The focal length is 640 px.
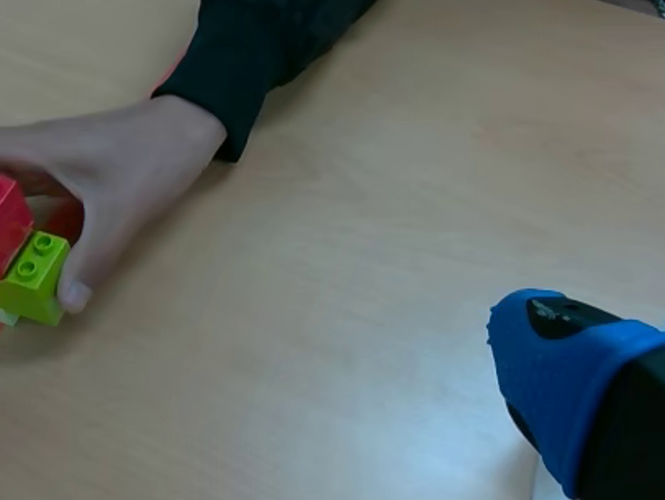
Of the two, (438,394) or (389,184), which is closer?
(438,394)

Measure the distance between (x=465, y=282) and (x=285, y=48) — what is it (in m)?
0.19

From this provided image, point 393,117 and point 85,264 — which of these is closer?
point 85,264

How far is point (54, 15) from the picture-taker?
0.51 meters

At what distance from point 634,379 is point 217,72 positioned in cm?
33.7

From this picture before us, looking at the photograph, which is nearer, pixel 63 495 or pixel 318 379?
pixel 63 495

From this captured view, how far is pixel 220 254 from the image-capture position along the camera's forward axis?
1.302 feet

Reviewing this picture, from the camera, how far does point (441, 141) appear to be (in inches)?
18.60

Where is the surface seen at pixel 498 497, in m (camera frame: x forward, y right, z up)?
(0.332, 0.087, -0.130)

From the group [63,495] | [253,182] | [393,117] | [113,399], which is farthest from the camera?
[393,117]

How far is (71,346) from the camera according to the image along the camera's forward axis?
0.35 meters

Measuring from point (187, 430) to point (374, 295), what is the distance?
137 millimetres

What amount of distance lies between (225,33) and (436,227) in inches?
7.05

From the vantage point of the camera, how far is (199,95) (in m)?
0.37

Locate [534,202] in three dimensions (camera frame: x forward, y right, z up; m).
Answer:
(0.449, 0.137, 0.032)

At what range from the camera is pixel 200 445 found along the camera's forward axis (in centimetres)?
32.8

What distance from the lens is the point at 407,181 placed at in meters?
0.45

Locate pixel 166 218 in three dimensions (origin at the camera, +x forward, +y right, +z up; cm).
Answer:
(40.8, -10.7, 2.0)

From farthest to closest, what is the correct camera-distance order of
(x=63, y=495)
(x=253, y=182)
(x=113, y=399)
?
(x=253, y=182), (x=113, y=399), (x=63, y=495)

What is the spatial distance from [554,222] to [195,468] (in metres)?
0.28

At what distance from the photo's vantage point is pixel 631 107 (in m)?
0.51

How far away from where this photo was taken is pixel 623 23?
57.3 centimetres
